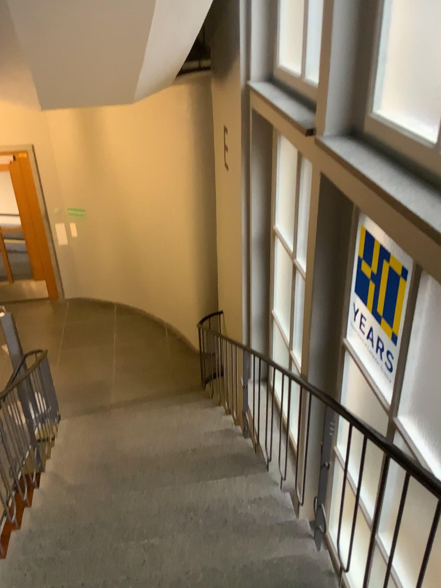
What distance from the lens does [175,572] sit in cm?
250

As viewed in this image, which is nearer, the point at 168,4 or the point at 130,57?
the point at 168,4

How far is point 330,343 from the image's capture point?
319 cm

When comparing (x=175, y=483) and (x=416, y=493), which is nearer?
(x=416, y=493)

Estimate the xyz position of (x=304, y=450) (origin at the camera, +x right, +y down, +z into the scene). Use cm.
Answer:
(56, 104, 359)

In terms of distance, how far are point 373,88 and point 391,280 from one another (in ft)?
2.89

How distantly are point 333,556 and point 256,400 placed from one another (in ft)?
5.58

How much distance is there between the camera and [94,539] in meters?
2.85

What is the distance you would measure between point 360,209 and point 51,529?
7.79 ft

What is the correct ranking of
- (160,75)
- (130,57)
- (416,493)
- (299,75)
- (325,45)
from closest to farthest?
(416,493)
(325,45)
(299,75)
(130,57)
(160,75)

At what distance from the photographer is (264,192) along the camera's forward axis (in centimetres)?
448

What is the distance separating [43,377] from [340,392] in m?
2.86

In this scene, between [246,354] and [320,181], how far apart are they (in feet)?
6.67

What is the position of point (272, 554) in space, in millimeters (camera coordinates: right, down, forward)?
(251, 1266, 2639)

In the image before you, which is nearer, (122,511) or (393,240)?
(393,240)

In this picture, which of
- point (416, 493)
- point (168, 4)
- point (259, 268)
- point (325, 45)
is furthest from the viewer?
point (259, 268)

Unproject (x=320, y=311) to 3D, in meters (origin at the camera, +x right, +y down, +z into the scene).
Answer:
(0.57, 0.10, 3.08)

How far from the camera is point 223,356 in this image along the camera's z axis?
16.3 feet

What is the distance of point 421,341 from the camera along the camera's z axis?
2188 mm

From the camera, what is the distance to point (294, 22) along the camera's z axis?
3380 millimetres

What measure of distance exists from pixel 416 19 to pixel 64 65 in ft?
7.75

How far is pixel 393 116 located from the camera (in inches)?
90.0

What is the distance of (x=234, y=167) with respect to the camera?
180 inches
